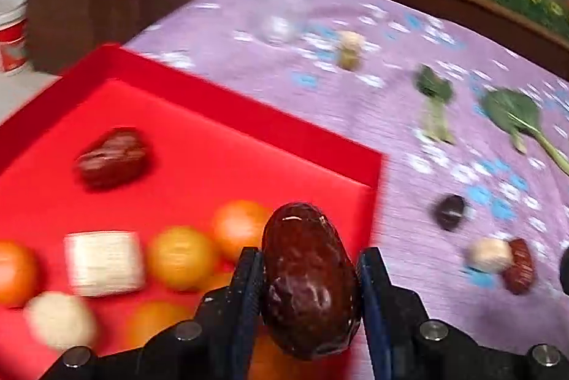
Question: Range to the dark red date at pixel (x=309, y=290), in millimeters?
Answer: about 102 mm

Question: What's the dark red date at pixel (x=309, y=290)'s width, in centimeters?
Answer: about 2.7 cm

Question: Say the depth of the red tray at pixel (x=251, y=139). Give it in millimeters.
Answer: about 280 mm

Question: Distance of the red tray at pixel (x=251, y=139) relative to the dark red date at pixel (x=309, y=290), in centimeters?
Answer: about 19.0 cm

